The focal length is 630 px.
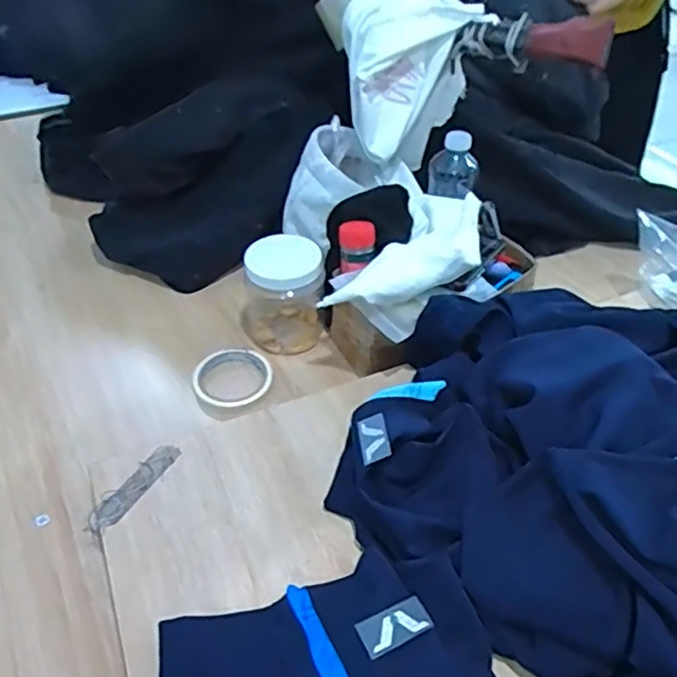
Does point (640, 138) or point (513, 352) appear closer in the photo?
point (513, 352)

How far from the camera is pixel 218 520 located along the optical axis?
0.588 m

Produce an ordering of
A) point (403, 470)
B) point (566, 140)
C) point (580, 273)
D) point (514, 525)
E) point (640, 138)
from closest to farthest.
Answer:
point (514, 525)
point (403, 470)
point (580, 273)
point (566, 140)
point (640, 138)

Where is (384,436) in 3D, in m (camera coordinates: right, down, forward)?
(0.041, 0.088, 0.571)

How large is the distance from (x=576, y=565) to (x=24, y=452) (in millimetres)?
556

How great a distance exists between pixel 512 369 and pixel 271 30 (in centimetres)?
64.1

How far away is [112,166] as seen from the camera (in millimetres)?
951

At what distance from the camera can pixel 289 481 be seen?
2.041ft

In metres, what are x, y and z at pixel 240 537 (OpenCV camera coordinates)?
(-0.089, 0.181, 0.576)

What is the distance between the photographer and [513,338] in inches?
25.21

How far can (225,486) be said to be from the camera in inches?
24.14

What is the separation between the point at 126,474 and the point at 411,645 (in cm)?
30.8

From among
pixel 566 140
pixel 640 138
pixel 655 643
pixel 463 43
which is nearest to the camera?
pixel 655 643

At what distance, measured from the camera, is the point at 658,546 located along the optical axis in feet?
1.465

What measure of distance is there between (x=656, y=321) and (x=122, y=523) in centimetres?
56.1

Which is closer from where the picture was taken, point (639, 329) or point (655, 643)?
point (655, 643)

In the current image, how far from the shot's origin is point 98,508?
583mm

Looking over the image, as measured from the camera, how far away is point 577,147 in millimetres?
1109

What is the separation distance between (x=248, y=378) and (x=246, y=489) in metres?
0.178

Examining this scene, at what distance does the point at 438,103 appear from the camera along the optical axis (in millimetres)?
860

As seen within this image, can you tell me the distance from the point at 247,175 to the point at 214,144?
6.3 centimetres

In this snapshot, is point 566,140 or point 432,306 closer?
point 432,306

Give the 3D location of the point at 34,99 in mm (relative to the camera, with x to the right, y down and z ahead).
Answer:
(-630, -494, 1311)
